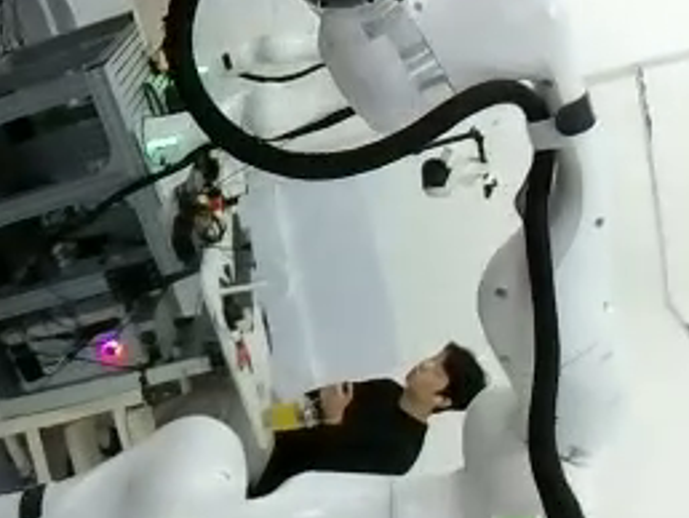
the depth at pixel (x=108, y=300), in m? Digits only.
2.69
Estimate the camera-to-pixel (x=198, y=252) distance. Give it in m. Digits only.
2.59
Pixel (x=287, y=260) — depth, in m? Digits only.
2.51
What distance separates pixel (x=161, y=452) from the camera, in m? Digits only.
0.90
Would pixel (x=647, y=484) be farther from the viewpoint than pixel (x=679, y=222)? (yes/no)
No.
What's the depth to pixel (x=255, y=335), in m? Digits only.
2.64
